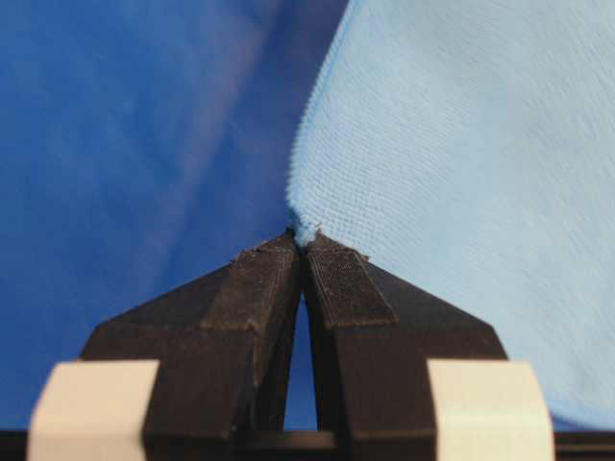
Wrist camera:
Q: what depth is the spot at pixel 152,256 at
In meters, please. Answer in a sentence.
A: The spot at pixel 152,256 is at a depth of 0.229 meters.
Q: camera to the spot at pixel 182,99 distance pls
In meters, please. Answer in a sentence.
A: The distance from the camera to the spot at pixel 182,99 comes out to 0.246 meters.
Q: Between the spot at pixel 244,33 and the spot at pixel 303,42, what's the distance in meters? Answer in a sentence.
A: Between the spot at pixel 244,33 and the spot at pixel 303,42, the distance is 0.025 meters.
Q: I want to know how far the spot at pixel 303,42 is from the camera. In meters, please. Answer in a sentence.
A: From the look of it, the spot at pixel 303,42 is 0.251 meters from the camera.
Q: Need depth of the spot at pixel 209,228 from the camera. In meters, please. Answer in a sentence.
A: Relative to the camera, the spot at pixel 209,228 sits at a depth of 0.232 meters.
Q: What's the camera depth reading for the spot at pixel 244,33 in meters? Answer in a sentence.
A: Seen from the camera, the spot at pixel 244,33 lies at a depth of 0.253 meters.
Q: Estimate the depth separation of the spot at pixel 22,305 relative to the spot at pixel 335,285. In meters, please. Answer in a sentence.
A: Taking the spot at pixel 335,285 as the reference, the spot at pixel 22,305 is farther away by 0.121 meters.
